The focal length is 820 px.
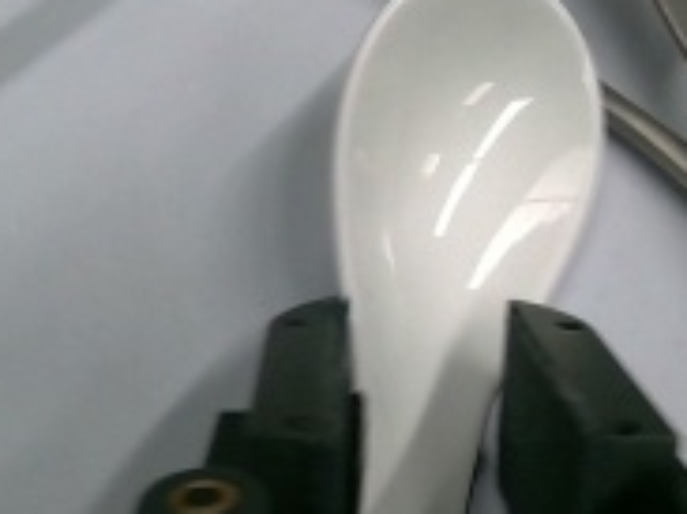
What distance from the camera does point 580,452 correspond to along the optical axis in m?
0.07

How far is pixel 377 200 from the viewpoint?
101 mm

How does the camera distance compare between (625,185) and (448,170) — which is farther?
(625,185)

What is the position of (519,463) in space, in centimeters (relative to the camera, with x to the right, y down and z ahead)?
(1.9, 2.2, 8.4)

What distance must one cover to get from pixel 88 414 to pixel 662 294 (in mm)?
88

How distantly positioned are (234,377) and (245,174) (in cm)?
3.4

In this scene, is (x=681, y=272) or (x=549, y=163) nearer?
(x=549, y=163)

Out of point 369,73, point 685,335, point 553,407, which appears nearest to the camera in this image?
point 553,407

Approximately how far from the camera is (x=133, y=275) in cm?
11.9

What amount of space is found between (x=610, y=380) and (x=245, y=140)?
0.07 metres

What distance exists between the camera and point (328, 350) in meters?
0.09

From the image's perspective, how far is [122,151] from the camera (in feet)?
0.42

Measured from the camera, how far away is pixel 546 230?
0.331 feet

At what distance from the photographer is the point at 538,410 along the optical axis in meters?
0.08

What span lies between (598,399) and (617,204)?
0.07m

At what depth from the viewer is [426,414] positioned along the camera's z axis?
9.1cm

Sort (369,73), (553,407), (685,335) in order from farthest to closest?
(685,335), (369,73), (553,407)

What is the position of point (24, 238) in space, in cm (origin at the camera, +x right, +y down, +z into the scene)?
(-4.7, -0.3, 12.1)

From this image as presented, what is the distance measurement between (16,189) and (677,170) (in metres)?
0.10

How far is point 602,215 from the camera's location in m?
0.13

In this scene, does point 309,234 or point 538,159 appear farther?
point 309,234

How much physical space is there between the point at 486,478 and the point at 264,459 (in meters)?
0.03

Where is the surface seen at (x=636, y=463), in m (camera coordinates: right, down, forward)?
(0.025, 0.018, 0.069)
